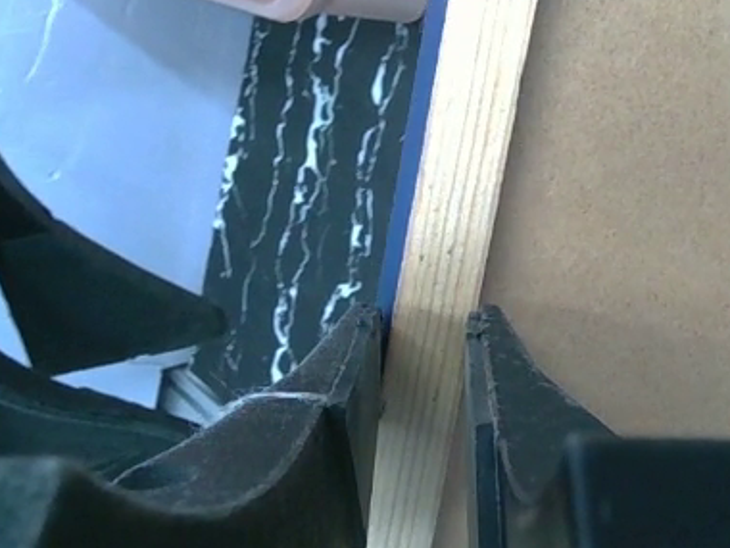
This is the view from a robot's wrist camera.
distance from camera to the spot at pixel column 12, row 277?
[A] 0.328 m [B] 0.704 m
A
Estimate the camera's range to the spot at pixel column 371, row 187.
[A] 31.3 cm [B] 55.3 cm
B
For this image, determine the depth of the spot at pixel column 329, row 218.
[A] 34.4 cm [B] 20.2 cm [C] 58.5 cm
C
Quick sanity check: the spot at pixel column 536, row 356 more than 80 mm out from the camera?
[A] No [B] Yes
B
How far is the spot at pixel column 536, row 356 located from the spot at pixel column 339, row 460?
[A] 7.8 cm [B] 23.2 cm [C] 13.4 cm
A
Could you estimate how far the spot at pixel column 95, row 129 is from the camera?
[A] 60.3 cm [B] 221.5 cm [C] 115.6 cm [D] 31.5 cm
A
